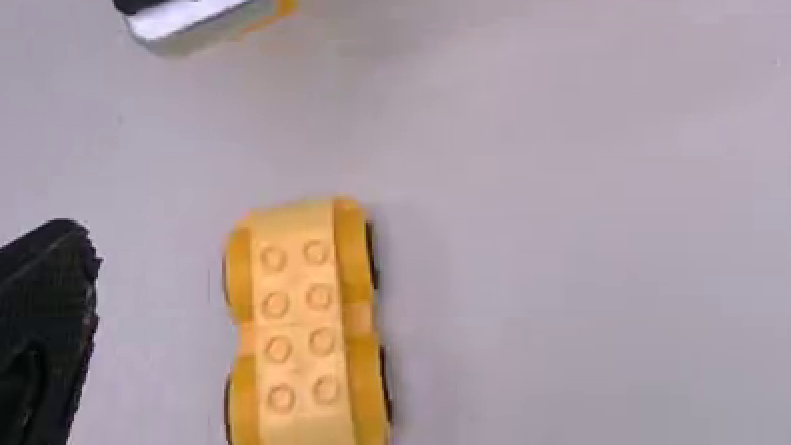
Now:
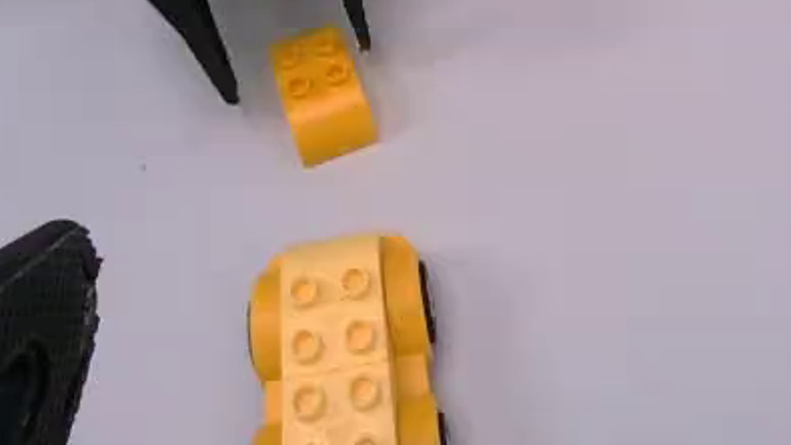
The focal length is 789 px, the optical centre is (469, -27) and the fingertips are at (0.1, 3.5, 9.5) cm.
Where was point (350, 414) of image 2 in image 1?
[311, 358]
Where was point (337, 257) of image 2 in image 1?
[299, 229]
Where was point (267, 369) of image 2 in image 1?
[241, 310]
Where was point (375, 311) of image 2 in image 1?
[330, 275]
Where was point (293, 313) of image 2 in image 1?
[264, 274]
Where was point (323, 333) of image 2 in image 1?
[289, 293]
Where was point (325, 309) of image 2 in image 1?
[290, 273]
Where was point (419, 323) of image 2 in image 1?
[365, 275]
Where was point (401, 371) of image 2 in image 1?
[350, 317]
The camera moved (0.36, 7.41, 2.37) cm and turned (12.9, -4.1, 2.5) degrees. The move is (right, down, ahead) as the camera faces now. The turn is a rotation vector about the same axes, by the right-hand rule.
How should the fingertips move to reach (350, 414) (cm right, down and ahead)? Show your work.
Same point in image 1: (311, 358)
Lens distortion: small
Corrected for the turn = (311, 358) rotated by (-12.9, 4.1, -2.5) degrees = (373, 610)
Parallax in y = 610 - 414 = 196 px
Pixels from centre = 610 - (-27) = 637 px
Depth = (focal length · move down - pixels from centre · move ahead) / parallax = (789 · 7.41 - 637 · 2.37) / 196 = (5846.49 - 1509.69) / 196 = 4336.8 / 196 = 22.1 cm
Right of the camera ≈ -3.4 cm
Down from the camera ≈ 12.5 cm
Offset = (right, down, depth) - fingertips = (-3.4, 12.5, 22.1) - (0.1, 3.5, 9.5) = (-3.5, 9.0, 12.6) cm
Between the fingers? no
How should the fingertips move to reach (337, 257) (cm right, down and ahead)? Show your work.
Same point in image 1: (299, 229)
Lens distortion: small
Corrected for the turn = (299, 229) rotated by (-12.9, 4.1, -2.5) degrees = (359, 447)
Parallax in y = 447 - 257 = 190 px
Pixels from centre = 447 - (-27) = 474 px
Depth = (focal length · move down - pixels from centre · move ahead) / parallax = (789 · 7.41 - 474 · 2.37) / 190 = (5846.49 - 1123.38) / 190 = 4723.11 / 190 = 24.9 cm
Right of the camera = (x - centre x) · depth / focal length = (337 - 469) · 24.9 / 789 = -4.2 cm
Down from the camera = (y - centre y) · depth / focal length = (257 - (-27)) · 24.9 / 789 = 9.0 cm
Offset = (right, down, depth) - fingertips = (-4.2, 9.0, 24.9) - (0.1, 3.5, 9.5) = (-4.3, 5.5, 15.4) cm
Between the fingers? no
